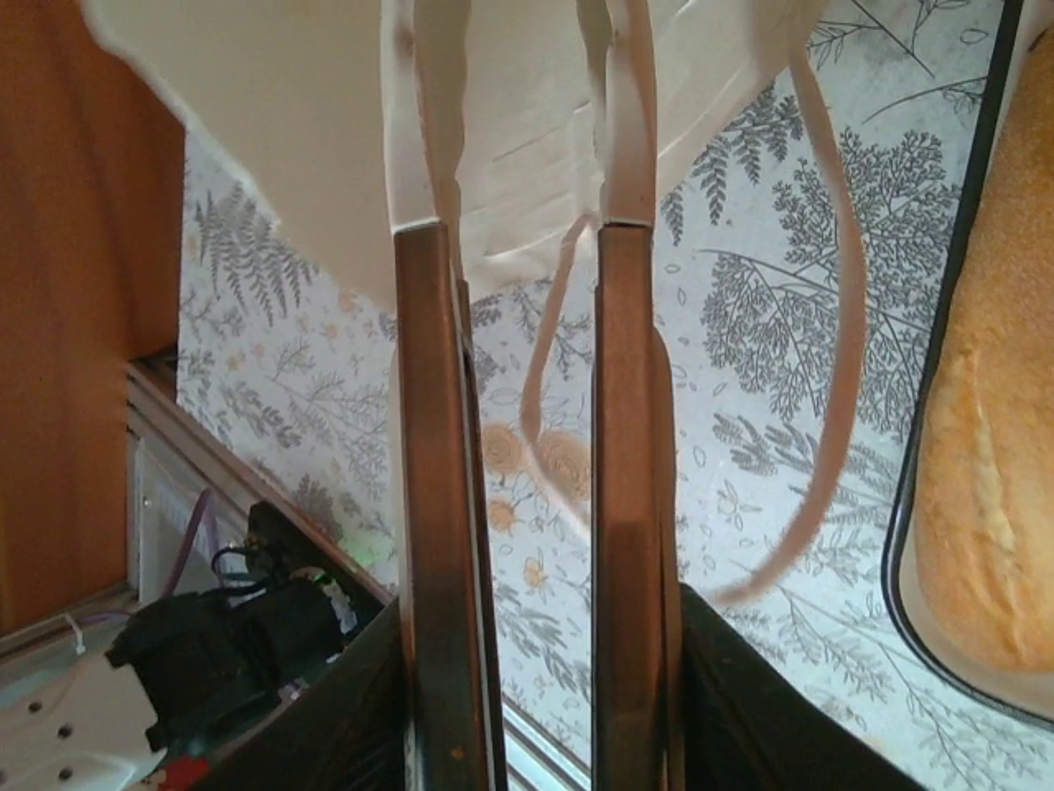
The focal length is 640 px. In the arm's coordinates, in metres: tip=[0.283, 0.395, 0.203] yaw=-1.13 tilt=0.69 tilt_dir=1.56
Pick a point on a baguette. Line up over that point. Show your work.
Baguette: at (990, 478)
Going straight down, the gripper lands at: (835, 406)
Gap right in the image ≈ 0.051 m
Gap up in the image ≈ -0.006 m
Image right, in the arm's axes = (cos(yaw), sin(yaw)) = (cos(-1.13), sin(-1.13)) = (0.427, -0.904)
Image up, in the arm's axes = (-sin(yaw), cos(yaw)) = (0.904, 0.427)
Move = gap right · image right + gap up · image up = 0.051 · (0.427, -0.904) + (-0.006) · (0.904, 0.427) = (0.016, -0.049) m
New position = tip + move = (0.283, 0.395) + (0.016, -0.049) = (0.299, 0.346) m
Length of the move = √(0.016² + (-0.049)²) = 0.052 m
Already lined up (within 0.02 m)? 0.052 ≥ 0.02, so no
